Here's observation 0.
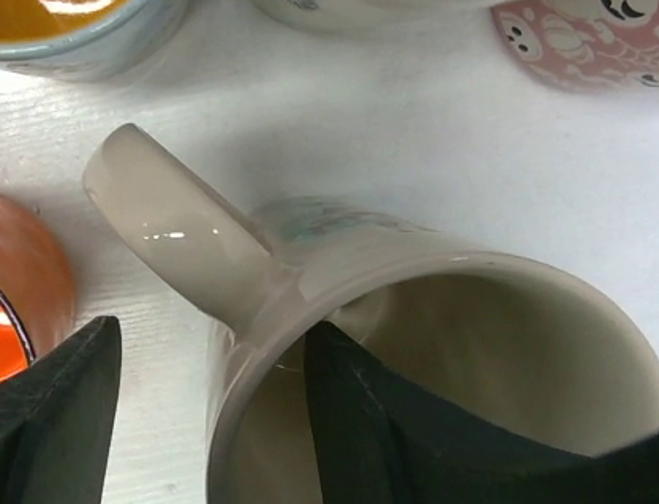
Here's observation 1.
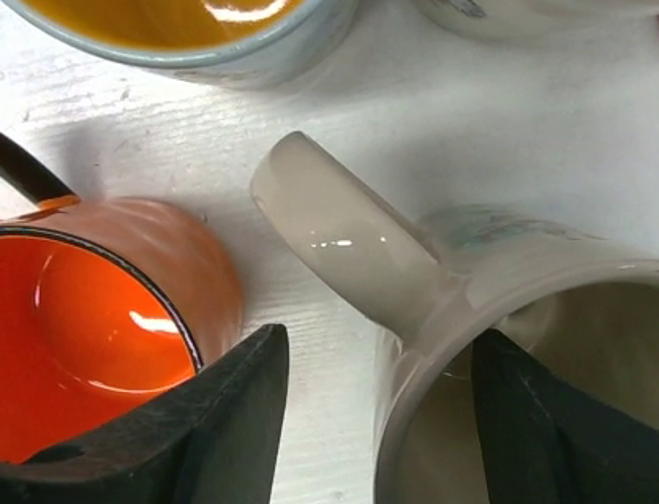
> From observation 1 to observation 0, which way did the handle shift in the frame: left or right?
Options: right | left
left
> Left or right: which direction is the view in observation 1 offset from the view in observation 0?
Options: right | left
left
